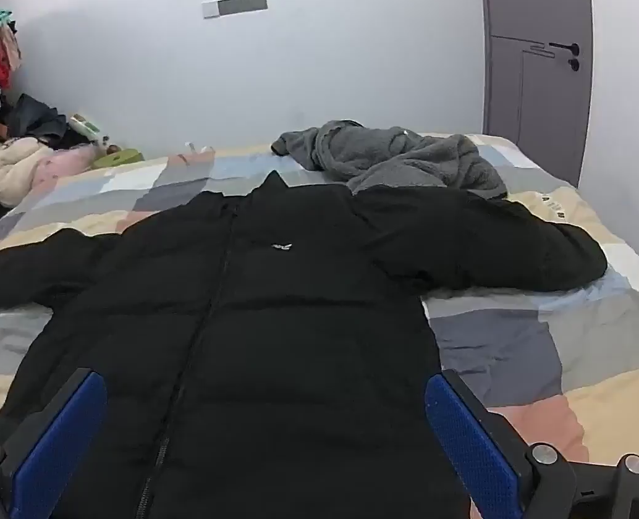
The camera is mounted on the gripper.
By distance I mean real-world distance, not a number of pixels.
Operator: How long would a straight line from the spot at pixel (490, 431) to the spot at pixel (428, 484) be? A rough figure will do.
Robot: The distance is about 9 inches.
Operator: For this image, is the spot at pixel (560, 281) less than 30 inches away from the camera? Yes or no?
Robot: yes
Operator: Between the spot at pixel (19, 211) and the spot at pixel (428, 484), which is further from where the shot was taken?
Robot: The spot at pixel (19, 211) is deeper.
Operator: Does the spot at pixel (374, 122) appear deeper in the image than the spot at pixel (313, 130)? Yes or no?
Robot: yes
